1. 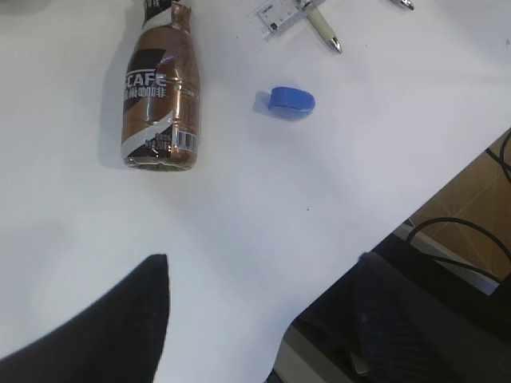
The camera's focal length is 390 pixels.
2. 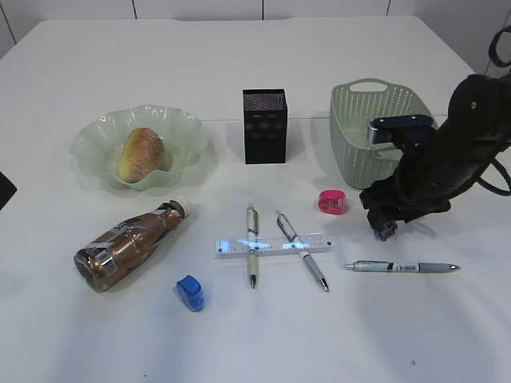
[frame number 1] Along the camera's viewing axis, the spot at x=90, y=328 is 7.8 centimeters out.
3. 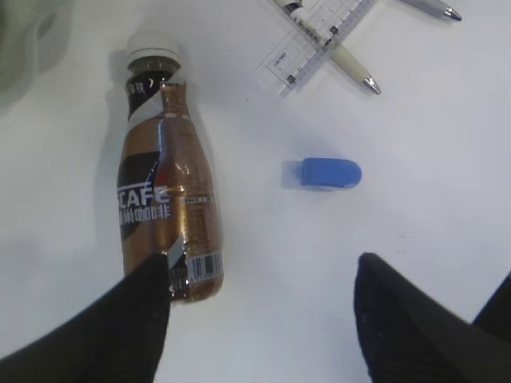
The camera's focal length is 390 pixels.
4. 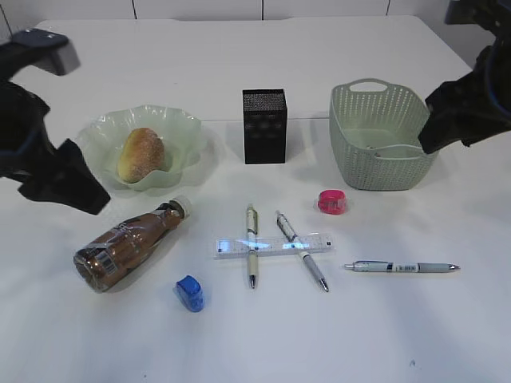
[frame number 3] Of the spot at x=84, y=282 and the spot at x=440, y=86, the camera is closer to the spot at x=84, y=282.
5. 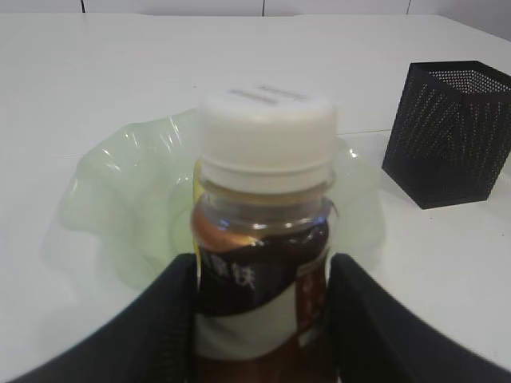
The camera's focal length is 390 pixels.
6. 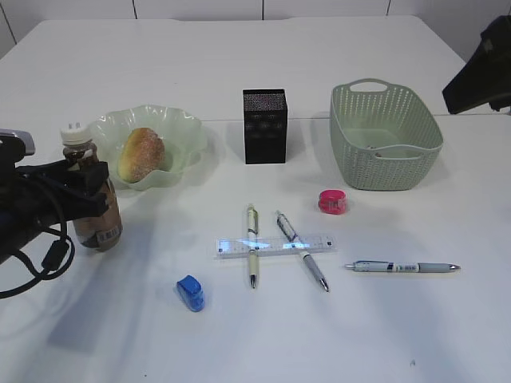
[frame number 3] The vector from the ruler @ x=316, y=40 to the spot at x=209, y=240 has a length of 16.7 centimeters.
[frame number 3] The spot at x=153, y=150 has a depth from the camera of 22.8 centimeters.
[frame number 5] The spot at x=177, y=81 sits 57.2 centimeters from the camera.
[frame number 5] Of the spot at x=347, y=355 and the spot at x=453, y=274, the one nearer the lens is the spot at x=347, y=355.
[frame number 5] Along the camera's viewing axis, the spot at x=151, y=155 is 33.9 centimeters out.
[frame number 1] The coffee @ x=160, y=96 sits 29.1 centimeters from the camera.
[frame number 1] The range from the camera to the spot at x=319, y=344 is 71.7 centimeters.
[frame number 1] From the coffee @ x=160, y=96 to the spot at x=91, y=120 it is 8.3 centimeters.
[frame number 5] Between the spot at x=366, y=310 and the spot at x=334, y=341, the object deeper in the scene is the spot at x=334, y=341.
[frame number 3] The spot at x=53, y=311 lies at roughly 26.2 centimeters from the camera.
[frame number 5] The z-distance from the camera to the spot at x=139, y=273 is 27.2 centimeters.
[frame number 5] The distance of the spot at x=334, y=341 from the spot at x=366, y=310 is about 2.9 centimeters.
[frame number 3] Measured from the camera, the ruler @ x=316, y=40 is 29.2 centimeters away.
